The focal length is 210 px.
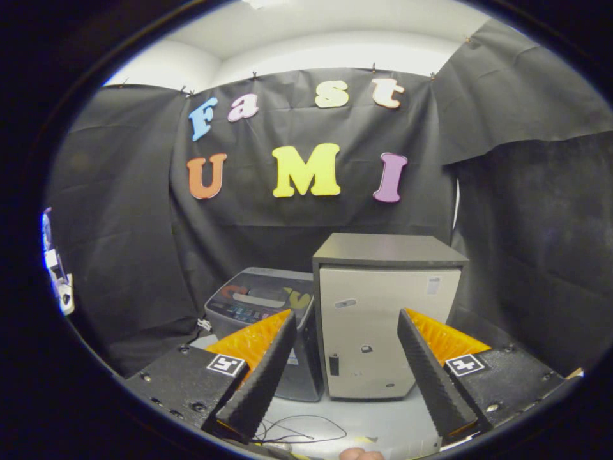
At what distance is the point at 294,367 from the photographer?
55.0 cm

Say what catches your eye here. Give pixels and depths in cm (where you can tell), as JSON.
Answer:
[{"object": "washer", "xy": [262, 303], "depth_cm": 64.8}, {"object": "cabinet", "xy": [376, 333], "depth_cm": 47.1}, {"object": "desk", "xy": [376, 419]}]

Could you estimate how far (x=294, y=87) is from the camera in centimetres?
98.2

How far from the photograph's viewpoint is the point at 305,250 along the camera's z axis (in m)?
1.119

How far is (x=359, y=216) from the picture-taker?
1.024m

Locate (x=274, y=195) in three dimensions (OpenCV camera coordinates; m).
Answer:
(-0.179, -0.209, 1.093)

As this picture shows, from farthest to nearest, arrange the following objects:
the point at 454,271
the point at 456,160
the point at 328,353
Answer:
the point at 456,160
the point at 328,353
the point at 454,271

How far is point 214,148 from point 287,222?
75.0 centimetres

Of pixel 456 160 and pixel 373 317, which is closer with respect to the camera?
pixel 373 317

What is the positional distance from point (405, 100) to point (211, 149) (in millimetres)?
1235

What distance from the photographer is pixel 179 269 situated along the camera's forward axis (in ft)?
3.984

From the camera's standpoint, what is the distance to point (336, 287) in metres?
0.471

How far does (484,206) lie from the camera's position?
2.080ft

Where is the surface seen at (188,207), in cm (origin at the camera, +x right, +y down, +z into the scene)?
(-80.6, -16.5, 120.9)

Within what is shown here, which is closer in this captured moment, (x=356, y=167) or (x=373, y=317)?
(x=373, y=317)

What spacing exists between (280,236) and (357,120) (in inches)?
32.88

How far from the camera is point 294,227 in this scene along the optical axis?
1103 millimetres

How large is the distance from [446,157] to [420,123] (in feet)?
0.900
